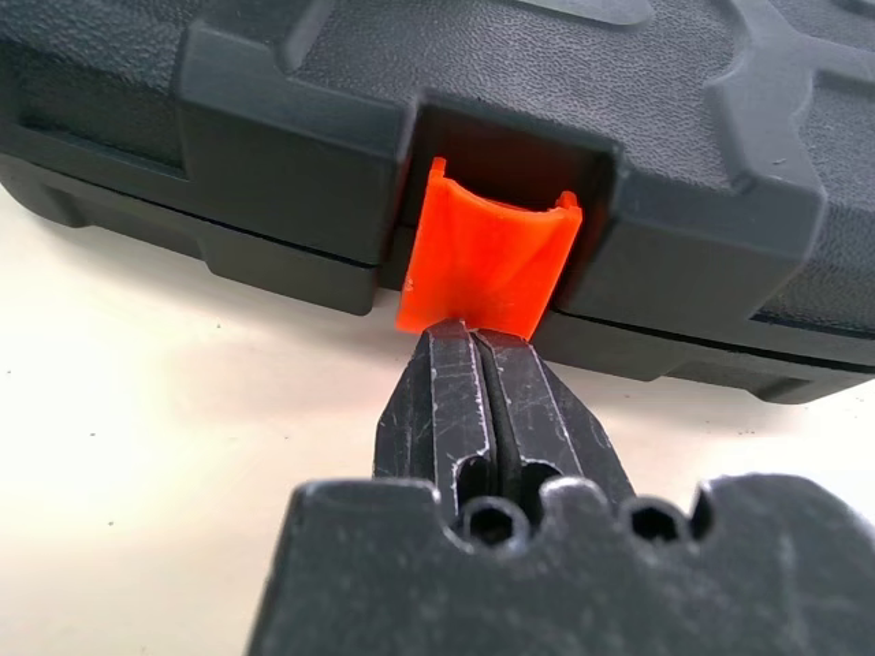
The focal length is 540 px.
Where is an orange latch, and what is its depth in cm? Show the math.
Pixel: (487, 260)
Endpoints: (415, 243), (559, 276)
Apparent size = √((559 - 415)² + (276 - 243)²) = 148 px
Real size ≈ 2.5 cm
Depth = focal length · real size / apparent size = 540 · 2.5 / 148 = 9.1 cm
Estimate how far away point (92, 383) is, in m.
0.114
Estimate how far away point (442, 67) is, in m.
0.086
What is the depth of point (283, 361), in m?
0.125
